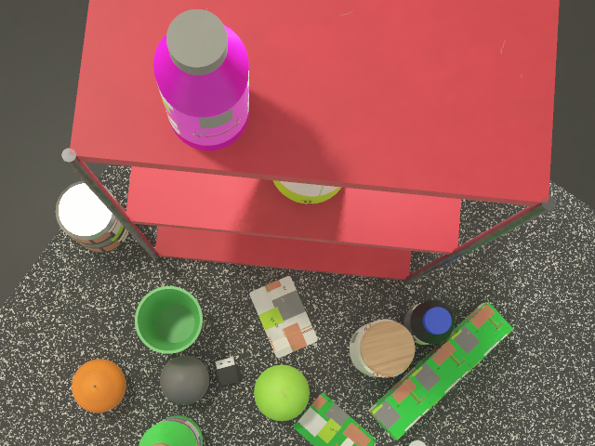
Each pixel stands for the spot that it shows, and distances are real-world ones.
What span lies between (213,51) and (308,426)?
74.1cm

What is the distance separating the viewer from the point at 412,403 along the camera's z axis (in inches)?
43.76

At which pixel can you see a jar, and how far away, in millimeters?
[382,348], 1048 millimeters

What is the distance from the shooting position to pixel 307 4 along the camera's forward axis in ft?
2.054

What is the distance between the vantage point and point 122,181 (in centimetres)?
117.1

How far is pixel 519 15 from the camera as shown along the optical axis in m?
0.632

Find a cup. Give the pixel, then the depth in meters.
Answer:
[168,320], 1.145 meters

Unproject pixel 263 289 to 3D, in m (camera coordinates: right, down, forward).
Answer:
(-0.041, 0.080, 1.160)

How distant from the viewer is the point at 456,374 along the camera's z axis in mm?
1119

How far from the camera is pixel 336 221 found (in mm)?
883

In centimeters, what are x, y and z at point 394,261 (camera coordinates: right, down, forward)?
(11.7, 4.6, 115.7)

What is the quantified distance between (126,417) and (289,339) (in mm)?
212

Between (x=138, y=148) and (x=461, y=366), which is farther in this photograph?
(x=461, y=366)

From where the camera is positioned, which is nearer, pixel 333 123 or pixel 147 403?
pixel 333 123

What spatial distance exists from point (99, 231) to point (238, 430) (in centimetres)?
29.2

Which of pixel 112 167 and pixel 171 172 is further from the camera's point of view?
pixel 112 167

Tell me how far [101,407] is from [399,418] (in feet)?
1.113

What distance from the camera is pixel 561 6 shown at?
2.129m

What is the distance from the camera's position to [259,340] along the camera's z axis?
1151 millimetres
